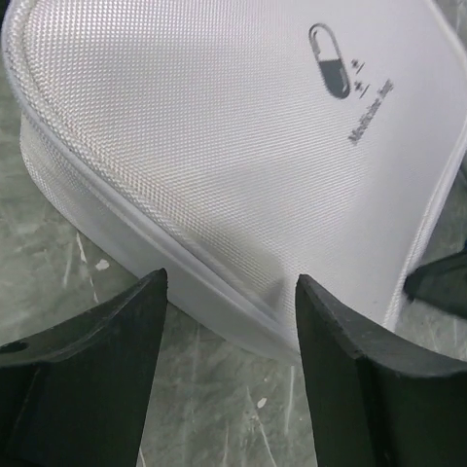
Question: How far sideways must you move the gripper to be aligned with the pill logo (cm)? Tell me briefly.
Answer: From here, 4.4cm to the right.

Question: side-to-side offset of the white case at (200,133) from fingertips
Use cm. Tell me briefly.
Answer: From here, 1.3cm to the left.

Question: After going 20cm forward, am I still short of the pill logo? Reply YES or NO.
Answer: NO

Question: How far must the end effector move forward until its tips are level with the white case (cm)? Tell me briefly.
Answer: 4.6cm from the fingertips.

